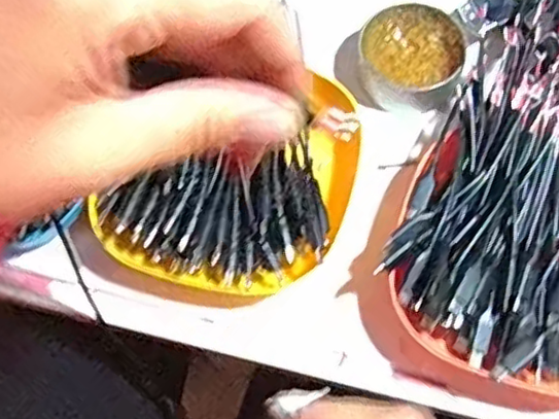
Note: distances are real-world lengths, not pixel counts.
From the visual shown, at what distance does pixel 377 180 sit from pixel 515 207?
82mm

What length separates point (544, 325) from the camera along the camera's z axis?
0.330 meters

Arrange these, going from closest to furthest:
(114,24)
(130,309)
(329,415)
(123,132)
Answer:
(114,24) → (123,132) → (329,415) → (130,309)

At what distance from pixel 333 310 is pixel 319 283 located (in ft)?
0.054

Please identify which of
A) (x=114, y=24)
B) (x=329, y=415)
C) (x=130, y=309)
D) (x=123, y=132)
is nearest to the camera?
(x=114, y=24)

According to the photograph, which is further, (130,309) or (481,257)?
(130,309)

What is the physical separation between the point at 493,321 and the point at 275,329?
114 mm

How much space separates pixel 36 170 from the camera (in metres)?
0.168

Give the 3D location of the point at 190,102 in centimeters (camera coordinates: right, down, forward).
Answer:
(-2.4, -2.9, 18.7)

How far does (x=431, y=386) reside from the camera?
13.99 inches

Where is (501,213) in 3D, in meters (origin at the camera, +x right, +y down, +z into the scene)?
(0.114, 0.002, 0.351)

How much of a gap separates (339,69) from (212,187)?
12.8cm

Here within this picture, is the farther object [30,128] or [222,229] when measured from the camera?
[222,229]

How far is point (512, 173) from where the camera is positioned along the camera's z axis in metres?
0.356

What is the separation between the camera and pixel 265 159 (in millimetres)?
372

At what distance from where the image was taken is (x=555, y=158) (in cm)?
35.7

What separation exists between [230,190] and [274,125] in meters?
0.173

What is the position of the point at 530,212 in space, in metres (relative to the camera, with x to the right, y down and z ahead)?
(0.129, 0.002, 0.350)

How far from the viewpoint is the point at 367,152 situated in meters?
0.402

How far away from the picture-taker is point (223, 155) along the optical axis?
1.208ft

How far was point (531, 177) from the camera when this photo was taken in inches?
13.98

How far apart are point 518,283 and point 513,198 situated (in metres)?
0.045

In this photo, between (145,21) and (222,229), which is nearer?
(145,21)
